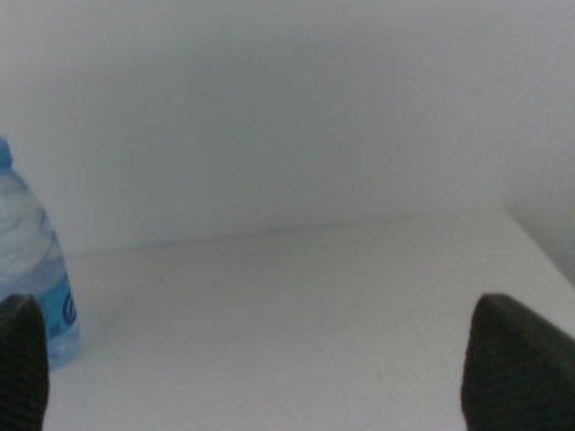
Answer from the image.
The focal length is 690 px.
The approach-axis offset between the TCP and the bottle is 31 cm.
To bring the tool in line with the bottle, nudge it left.
